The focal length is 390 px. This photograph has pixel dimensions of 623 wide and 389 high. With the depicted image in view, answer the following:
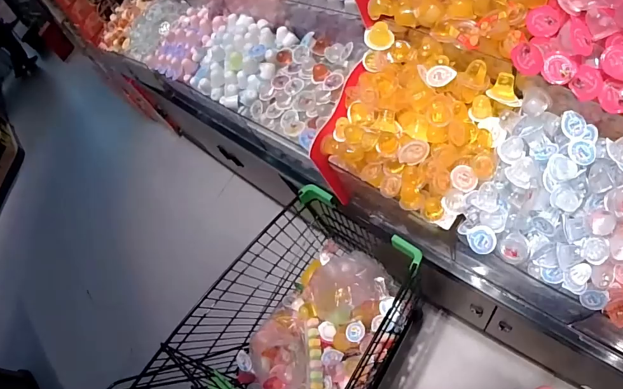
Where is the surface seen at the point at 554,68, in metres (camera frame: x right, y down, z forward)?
(0.364, -0.214, 0.508)

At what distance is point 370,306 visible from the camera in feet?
3.41

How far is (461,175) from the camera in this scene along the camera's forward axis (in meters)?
0.64

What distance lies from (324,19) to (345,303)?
0.70 meters

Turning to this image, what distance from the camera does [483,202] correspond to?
0.60m

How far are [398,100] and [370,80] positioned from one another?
2.75 inches

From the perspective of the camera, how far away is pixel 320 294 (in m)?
1.08

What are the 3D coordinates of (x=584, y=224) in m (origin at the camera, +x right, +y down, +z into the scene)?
(0.428, 0.040, 0.511)

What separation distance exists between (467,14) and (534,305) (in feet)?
1.97

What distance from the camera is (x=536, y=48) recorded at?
51.5 centimetres

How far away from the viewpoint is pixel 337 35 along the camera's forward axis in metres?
0.91

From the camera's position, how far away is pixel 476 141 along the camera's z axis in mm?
619

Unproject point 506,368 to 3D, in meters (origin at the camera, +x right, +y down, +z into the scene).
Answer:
(0.688, 0.642, 1.199)

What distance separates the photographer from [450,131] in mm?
658

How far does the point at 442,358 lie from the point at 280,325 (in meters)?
0.66

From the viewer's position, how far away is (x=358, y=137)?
721mm

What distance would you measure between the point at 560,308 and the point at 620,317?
0.18 metres
